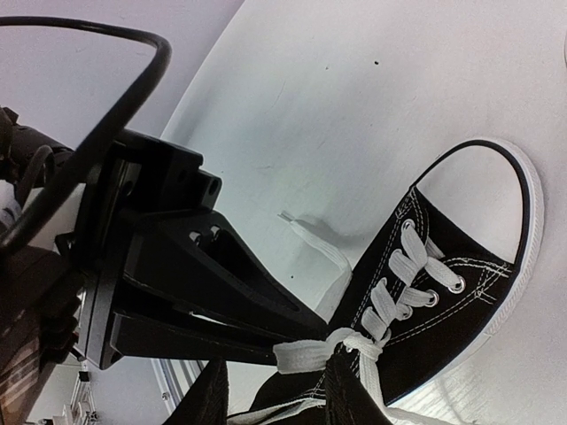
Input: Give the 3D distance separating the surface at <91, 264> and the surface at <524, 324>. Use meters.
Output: approx. 0.210 m
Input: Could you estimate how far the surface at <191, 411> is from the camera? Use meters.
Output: approx. 0.063 m
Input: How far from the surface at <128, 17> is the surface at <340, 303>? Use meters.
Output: approx. 0.567 m
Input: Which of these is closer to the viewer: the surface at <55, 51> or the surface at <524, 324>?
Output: the surface at <524, 324>
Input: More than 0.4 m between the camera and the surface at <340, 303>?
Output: no
